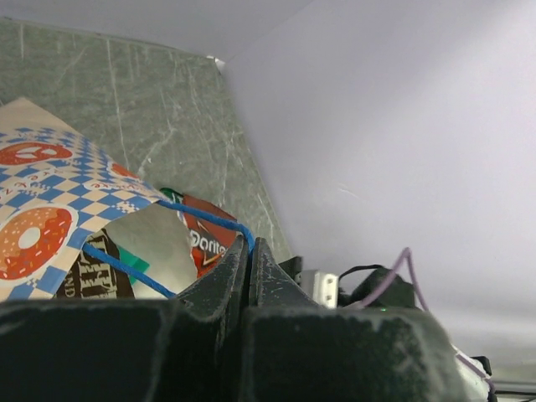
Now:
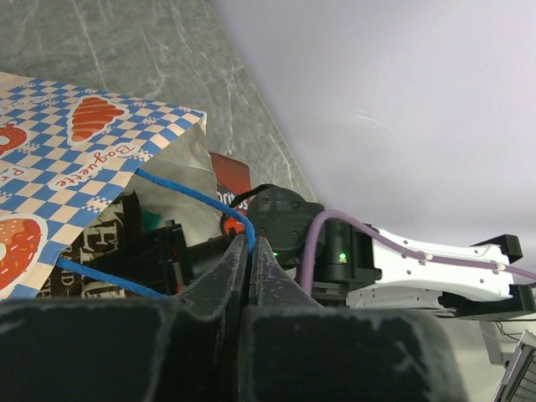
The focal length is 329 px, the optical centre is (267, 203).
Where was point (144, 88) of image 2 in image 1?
[154, 137]
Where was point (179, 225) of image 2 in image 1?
moved
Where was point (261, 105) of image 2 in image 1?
[254, 168]
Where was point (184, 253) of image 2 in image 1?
moved
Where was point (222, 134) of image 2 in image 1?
[215, 188]
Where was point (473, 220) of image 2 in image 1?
[437, 298]
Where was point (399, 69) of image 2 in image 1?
[378, 154]
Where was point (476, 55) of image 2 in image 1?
[441, 152]
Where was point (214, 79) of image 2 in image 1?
[216, 140]
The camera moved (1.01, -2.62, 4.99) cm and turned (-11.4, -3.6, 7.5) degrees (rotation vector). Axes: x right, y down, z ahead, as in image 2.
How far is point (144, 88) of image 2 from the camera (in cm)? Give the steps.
Same point in image 1: (154, 137)
Lens distortion: small
Corrected for the turn = (154, 137) rotated by (11.4, 3.6, -7.5) degrees = (159, 82)
Parallax in x = 159 - 144 = 15 px
Pixels from centre = 159 - 267 = -108 px
Depth = (focal length * move right - pixels from centre * move ahead) / parallax = (329 * 1.01 - (-108) * 4.99) / 15 = (332.29 - (-538.92)) / 15 = 871.21 / 15 = 58.1 cm
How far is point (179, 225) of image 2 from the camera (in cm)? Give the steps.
Same point in image 1: it moved, so can't triangulate
Estimated depth ~ 34.3 cm
